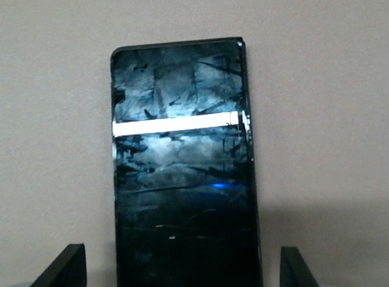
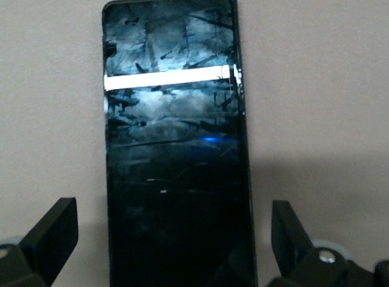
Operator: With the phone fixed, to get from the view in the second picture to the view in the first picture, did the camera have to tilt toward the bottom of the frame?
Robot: No
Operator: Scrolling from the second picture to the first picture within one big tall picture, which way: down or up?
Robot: Up
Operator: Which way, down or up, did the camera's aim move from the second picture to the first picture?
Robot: Up
